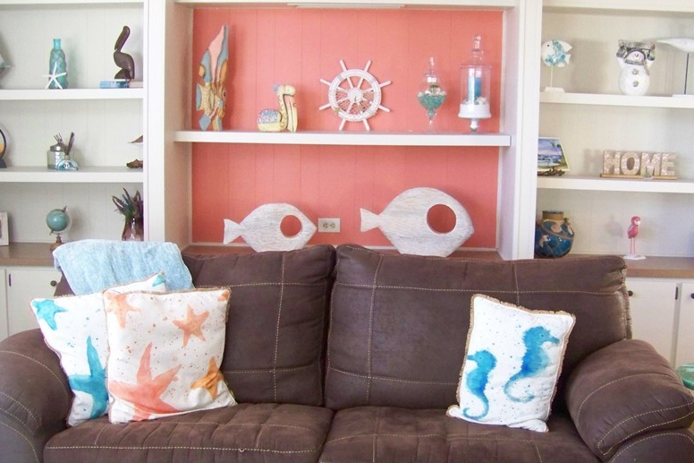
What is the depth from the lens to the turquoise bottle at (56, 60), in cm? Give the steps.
Edges: (60, 38), (56, 89)
Real size across the view ≈ 25.1 cm
Size in the image = √((60 - 56)² + (89 - 38)²) = 51 px
Focal length ≈ 950 px
Depth = focal length · real size / size in the image = 950 · 25.1 / 51 = 467.5 cm
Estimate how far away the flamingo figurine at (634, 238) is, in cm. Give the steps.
Edges: (635, 215), (635, 260)
Real size across the view ≈ 22.7 cm
Size in the image = 260 - 215 = 45 px
Depth = focal length · real size / size in the image = 950 · 22.7 / 45 = 479.2 cm
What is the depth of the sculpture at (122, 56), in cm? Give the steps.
Edges: (124, 25), (127, 81)
Real size across the view ≈ 27.5 cm
Size in the image = √((127 - 124)² + (81 - 25)²) = 56 px
Depth = focal length · real size / size in the image = 950 · 27.5 / 56 = 466.5 cm
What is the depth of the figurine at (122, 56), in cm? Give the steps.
Edges: (124, 25), (127, 81)
Real size across the view ≈ 27.2 cm
Size in the image = √((127 - 124)² + (81 - 25)²) = 56 px
Depth = focal length · real size / size in the image = 950 · 27.2 / 56 = 461.4 cm
